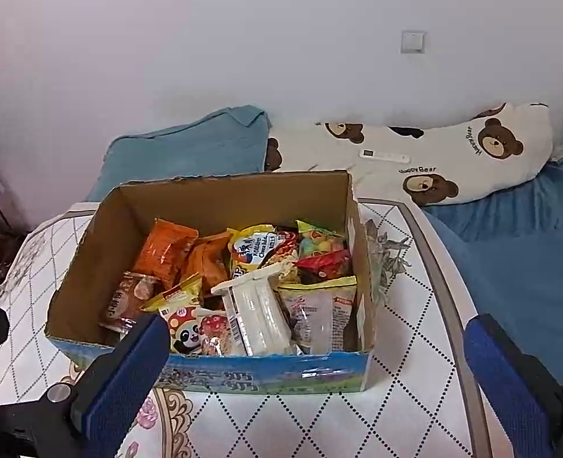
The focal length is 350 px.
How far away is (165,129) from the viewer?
1.346m

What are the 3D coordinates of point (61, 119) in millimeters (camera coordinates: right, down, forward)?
(-1013, -463, 1343)

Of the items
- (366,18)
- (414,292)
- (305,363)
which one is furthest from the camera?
(366,18)

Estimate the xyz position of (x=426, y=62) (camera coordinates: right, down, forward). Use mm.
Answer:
(484, -564, 1048)

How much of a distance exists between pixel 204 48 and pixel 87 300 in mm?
978

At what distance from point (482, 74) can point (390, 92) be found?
355 millimetres

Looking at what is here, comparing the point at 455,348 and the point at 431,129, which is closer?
the point at 455,348

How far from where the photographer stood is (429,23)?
3.108 feet

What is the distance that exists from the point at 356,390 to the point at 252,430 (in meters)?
0.126

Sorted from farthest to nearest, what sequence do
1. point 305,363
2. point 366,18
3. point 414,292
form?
point 366,18
point 414,292
point 305,363

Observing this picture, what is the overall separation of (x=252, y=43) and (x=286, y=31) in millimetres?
124

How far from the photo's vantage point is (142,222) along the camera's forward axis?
1.780 ft

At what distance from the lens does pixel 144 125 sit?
1344 mm

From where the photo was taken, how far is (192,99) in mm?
1249

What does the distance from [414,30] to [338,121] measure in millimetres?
436

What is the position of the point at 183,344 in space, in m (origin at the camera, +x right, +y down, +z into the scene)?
(-0.121, 0.140, 0.407)

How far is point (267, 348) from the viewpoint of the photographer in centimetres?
35.4

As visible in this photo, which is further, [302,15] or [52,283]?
[302,15]

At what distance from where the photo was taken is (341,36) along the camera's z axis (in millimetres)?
1025

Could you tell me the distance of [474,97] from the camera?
1.110 metres

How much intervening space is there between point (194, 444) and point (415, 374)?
0.272 m

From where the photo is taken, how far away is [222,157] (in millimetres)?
1214
